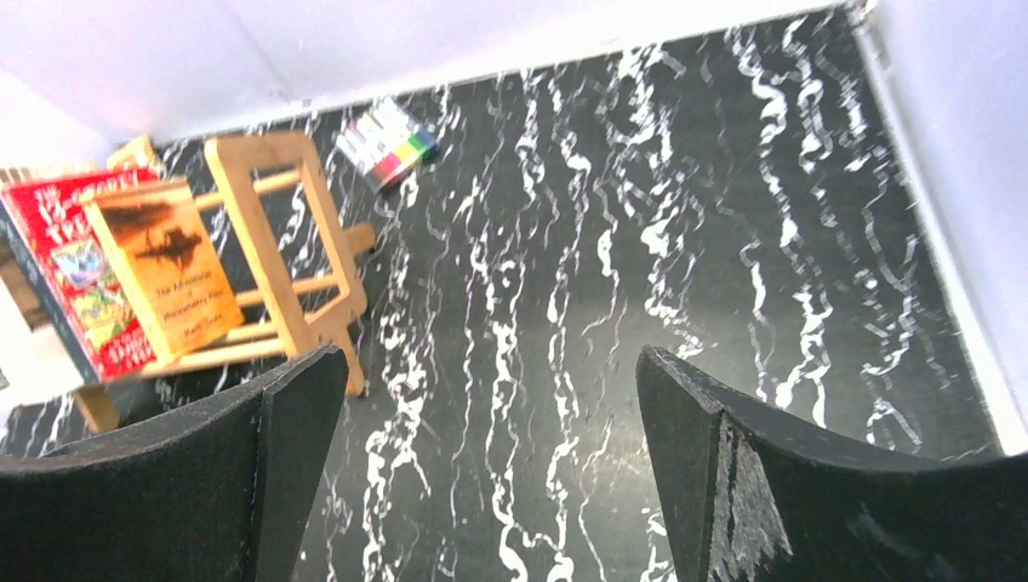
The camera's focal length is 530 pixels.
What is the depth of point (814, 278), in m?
0.481
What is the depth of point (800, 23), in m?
0.610
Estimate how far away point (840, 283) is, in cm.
47.3
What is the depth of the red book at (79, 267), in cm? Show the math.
True size ≈ 19.3 cm
Opposite edges: (79, 175), (79, 370)
Size in pixels = 370 - 175 = 195 px
Depth = focal length * true size / size in pixels = 530 * 19.3 / 195 = 52.5 cm
